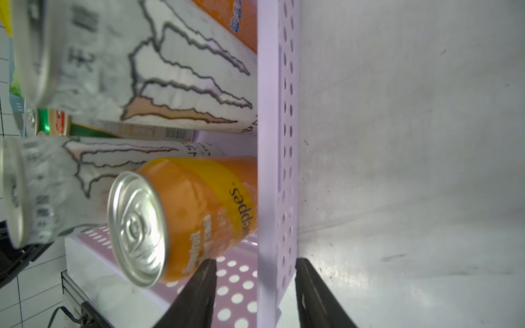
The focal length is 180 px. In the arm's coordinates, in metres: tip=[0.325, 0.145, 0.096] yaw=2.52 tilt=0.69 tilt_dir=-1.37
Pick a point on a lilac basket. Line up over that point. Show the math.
Lilac basket: at (239, 302)
Going straight down, the gripper lands at: (256, 268)
Offset right in the picture ≈ -0.031 m
Offset up in the picture ≈ -0.047 m
Picture right, in the arm's axes = (cos(yaw), sin(yaw)) = (cos(2.52), sin(2.52)) = (-0.813, 0.582)
Picture up, in the arm's axes = (-sin(yaw), cos(yaw)) = (-0.582, -0.813)
Move = offset right × picture right + offset up × picture up = -0.031 × (-0.813, 0.582) + (-0.047) × (-0.582, -0.813) = (0.053, 0.020) m
Target = tip + move = (0.325, 0.145) + (0.053, 0.020) = (0.378, 0.165) m
Distance to move = √(0.053² + 0.020²) = 0.057 m
Lined up already (within 0.02 m)? 0.057 ≥ 0.02, so no
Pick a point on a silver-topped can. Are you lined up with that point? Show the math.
Silver-topped can: at (59, 172)
Going straight down, the gripper lands at: (256, 268)
Offset right in the picture ≈ -0.088 m
Offset up in the picture ≈ 0.045 m
Picture right, in the arm's axes = (cos(yaw), sin(yaw)) = (cos(2.52), sin(2.52)) = (-0.813, 0.582)
Picture up, in the arm's axes = (-sin(yaw), cos(yaw)) = (-0.582, -0.813)
Move = offset right × picture right + offset up × picture up = -0.088 × (-0.813, 0.582) + 0.045 × (-0.582, -0.813) = (0.045, -0.088) m
Target = tip + move = (0.325, 0.145) + (0.045, -0.088) = (0.370, 0.057) m
Distance to move = √(0.045² + (-0.088)²) = 0.099 m
Lined up (within 0.02 m)? 0.099 ≥ 0.02, so no
